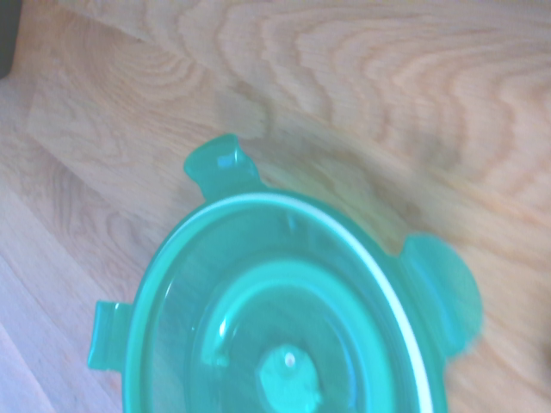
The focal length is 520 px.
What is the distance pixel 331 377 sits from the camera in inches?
8.05

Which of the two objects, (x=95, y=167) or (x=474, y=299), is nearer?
(x=474, y=299)

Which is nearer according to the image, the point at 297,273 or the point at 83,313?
the point at 297,273

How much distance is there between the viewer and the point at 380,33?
0.202 meters

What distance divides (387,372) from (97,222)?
21.6 cm

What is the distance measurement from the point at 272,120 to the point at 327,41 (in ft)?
0.139

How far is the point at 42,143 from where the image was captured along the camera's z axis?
1.249 ft

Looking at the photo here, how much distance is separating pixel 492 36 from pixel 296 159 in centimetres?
9.0

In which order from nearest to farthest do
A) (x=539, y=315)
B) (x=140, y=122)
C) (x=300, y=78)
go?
(x=539, y=315)
(x=300, y=78)
(x=140, y=122)

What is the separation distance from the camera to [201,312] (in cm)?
24.6

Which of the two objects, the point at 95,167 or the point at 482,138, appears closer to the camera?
the point at 482,138

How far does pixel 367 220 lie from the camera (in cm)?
20.3

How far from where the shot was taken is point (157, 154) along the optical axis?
292mm

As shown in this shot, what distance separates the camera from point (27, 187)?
395 millimetres

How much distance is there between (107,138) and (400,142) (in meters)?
0.200

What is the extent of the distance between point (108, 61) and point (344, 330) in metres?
0.229

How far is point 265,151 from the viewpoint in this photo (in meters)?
0.239

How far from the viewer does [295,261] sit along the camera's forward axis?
0.693 ft

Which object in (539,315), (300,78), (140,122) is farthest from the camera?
(140,122)

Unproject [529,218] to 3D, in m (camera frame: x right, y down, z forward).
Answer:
(0.079, 0.005, 0.166)

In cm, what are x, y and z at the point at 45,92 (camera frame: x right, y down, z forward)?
(-16.7, -7.9, 38.0)

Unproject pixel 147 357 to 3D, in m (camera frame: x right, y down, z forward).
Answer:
(-0.063, 0.076, 0.257)

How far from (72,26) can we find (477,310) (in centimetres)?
31.4
